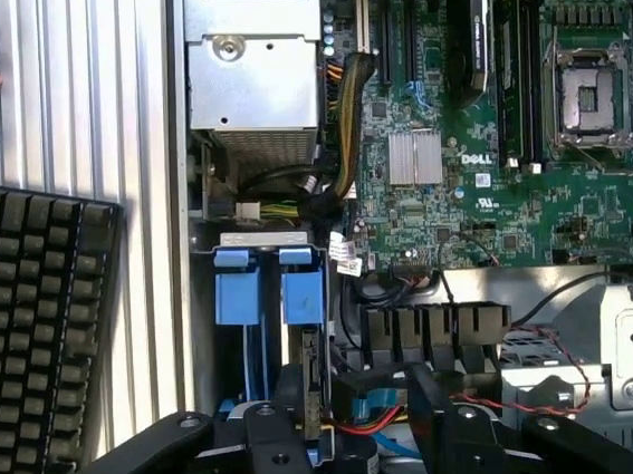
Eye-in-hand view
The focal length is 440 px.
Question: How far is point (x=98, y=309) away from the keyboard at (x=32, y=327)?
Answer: 5.0 centimetres

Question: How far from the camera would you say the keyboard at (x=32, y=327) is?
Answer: 34.8 centimetres

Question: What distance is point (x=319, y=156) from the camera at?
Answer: 35.3 centimetres

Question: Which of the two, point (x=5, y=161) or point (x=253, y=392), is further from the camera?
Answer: Point (x=5, y=161)

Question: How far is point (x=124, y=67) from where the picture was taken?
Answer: 38.6 centimetres

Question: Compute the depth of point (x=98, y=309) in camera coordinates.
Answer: 35.9 centimetres

